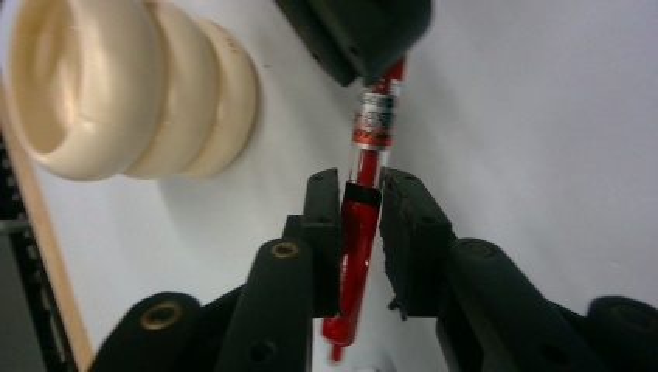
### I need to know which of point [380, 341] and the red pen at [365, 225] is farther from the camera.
point [380, 341]

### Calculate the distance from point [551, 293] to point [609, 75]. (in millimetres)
about 93 mm

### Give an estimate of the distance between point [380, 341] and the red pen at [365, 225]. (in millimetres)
about 127 mm

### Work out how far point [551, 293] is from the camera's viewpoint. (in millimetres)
about 146 mm

